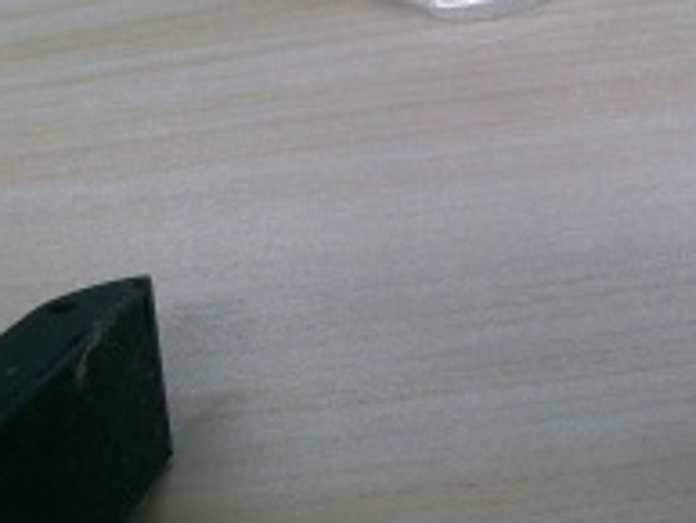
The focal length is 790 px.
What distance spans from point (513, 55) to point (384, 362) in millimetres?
56

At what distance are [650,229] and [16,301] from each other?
8.8 cm

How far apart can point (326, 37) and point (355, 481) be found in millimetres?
73

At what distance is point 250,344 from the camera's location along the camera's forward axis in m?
0.106

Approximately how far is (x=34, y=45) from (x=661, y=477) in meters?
0.119

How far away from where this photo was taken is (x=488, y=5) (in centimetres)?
13.0

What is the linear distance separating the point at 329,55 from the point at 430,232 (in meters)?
0.037

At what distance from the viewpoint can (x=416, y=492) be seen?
9.3 cm

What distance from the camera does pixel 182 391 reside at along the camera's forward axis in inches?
4.10

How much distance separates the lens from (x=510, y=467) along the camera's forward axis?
0.306 feet

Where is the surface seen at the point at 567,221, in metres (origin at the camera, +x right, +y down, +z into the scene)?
(0.031, -0.006, 0.108)

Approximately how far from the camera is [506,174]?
4.47 inches

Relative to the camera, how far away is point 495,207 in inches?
4.37

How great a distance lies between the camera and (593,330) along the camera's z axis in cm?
10.0

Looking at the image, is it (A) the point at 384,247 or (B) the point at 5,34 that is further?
(B) the point at 5,34

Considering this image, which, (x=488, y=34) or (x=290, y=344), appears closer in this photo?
(x=290, y=344)

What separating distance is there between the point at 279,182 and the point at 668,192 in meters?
0.057

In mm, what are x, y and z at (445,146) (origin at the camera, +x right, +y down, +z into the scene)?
(15, -17, 117)

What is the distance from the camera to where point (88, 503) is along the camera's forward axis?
7.5cm

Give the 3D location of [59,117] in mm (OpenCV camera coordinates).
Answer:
(-44, -22, 129)

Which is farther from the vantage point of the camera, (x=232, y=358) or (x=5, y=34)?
(x=5, y=34)
